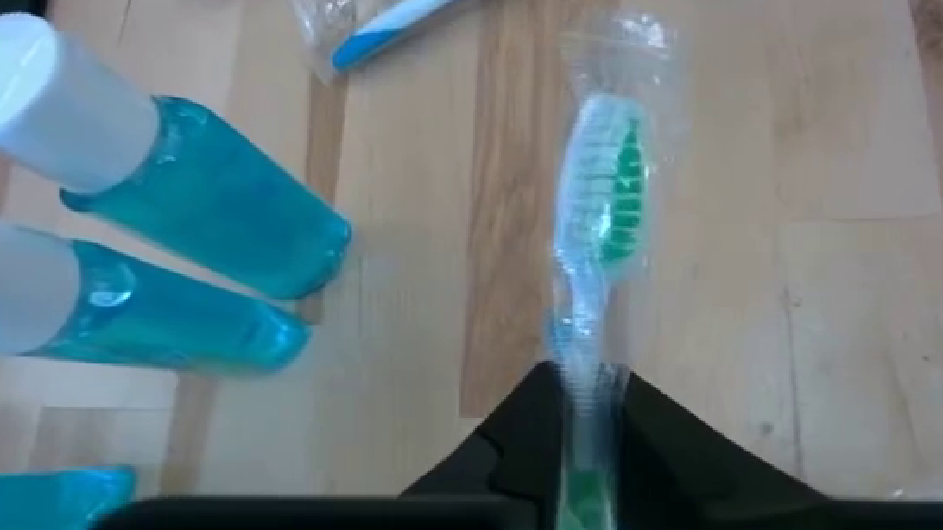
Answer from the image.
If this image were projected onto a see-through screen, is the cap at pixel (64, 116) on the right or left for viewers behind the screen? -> right
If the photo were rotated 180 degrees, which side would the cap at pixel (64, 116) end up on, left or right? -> right
